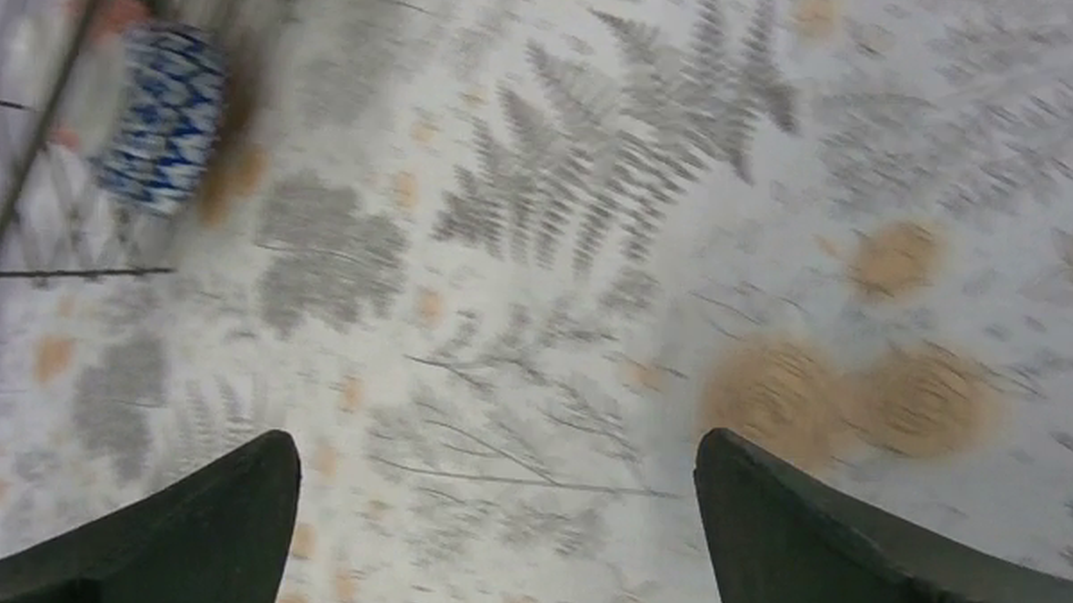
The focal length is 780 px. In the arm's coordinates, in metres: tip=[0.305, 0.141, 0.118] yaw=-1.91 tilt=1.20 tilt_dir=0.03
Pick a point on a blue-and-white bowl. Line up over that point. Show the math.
Blue-and-white bowl: pixel (161, 113)
Spot straight below the gripper: (751, 460)
Error right in the image ~ -0.281 m
Error up in the image ~ 0.185 m
Image right, in the arm's axes = (cos(yaw), sin(yaw)) = (cos(-1.91), sin(-1.91)) = (-0.333, -0.943)
Image up, in the arm's axes = (-sin(yaw), cos(yaw)) = (0.943, -0.333)
Move = error right * image right + error up * image up = -0.281 * (-0.333, -0.943) + 0.185 * (0.943, -0.333) = (0.268, 0.203) m
Target = tip + move = (0.305, 0.141) + (0.268, 0.203) = (0.573, 0.344) m
Distance to move = sqrt(0.268**2 + 0.203**2) = 0.336 m
Lined up before moving (within 0.02 m)? 0.336 >= 0.02, so no
